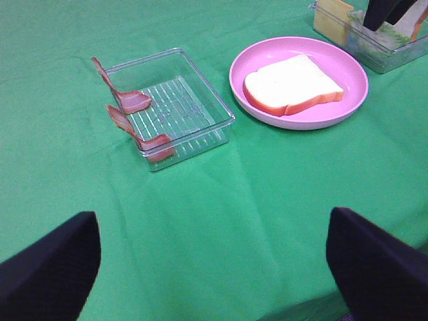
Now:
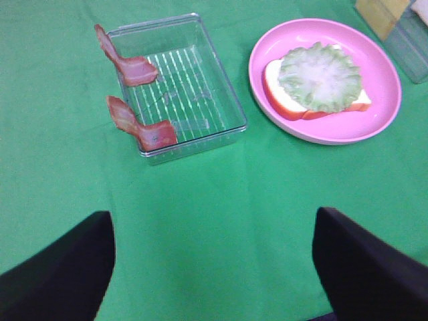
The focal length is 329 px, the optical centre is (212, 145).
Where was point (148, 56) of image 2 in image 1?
[141, 90]
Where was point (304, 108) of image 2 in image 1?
[285, 103]
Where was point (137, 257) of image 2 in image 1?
[148, 252]
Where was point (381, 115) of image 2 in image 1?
[355, 99]
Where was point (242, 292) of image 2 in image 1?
[256, 269]
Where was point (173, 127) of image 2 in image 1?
[169, 138]
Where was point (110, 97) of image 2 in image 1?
[108, 107]
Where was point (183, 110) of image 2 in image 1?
[177, 123]
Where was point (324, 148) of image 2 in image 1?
[310, 135]
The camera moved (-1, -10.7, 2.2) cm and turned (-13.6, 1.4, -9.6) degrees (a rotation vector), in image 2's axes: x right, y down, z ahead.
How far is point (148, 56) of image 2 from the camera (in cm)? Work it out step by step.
Same point in image 1: (141, 90)
Lens distortion: small
With the camera's turn undone = (141, 90) rotated by (13.6, -1.4, 9.6) degrees = (145, -9)
Shift in y = -9 - 56 = -65 px
Pixels from centre = -9 - 145 = -154 px
Depth = (focal length * move down - pixels from centre * move ahead) / shift = (329 * (-10.7) - (-154) * 2.2) / (-65) = (-3520.3 - (-338.8)) / (-65) = -3181.5 / (-65) = 48.9 cm
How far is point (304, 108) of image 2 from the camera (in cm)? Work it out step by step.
Same point in image 1: (285, 103)
Lens distortion: small
With the camera's turn undone = (285, 103) rotated by (13.6, -1.4, 9.6) degrees = (294, 34)
Shift in y = 34 - 108 = -74 px
Pixels from centre = 34 - 145 = -111 px
Depth = (focal length * move down - pixels from centre * move ahead) / shift = (329 * (-10.7) - (-111) * 2.2) / (-74) = (-3520.3 - (-244.2)) / (-74) = -3276.1 / (-74) = 44.3 cm
